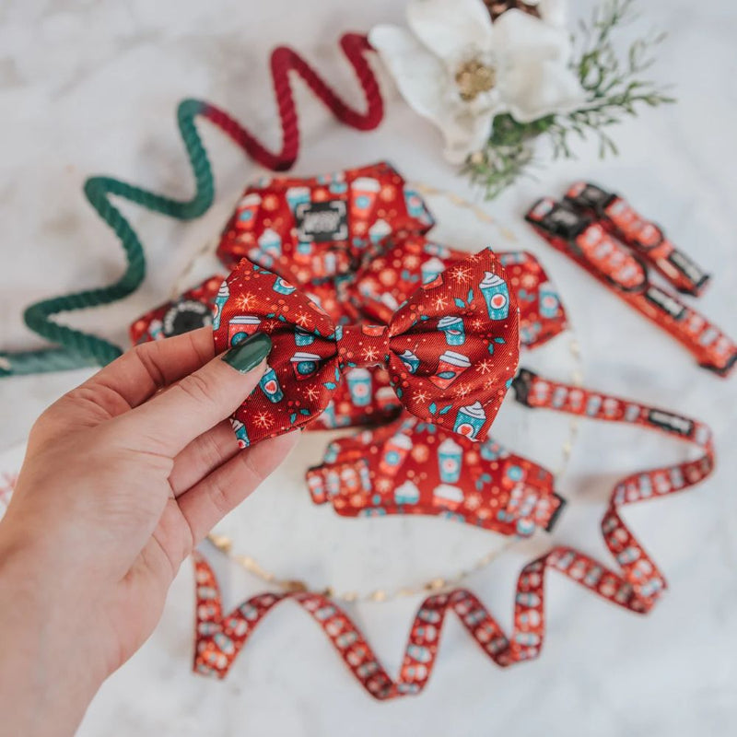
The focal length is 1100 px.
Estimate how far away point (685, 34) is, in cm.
60.5
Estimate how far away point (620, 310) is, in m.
0.597
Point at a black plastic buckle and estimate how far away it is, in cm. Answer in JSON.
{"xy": [558, 220], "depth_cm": 58.0}
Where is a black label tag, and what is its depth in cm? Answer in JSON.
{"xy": [321, 221], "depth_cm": 55.2}
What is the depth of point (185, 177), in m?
0.593
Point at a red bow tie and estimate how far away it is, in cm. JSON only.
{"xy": [413, 348], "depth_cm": 45.2}
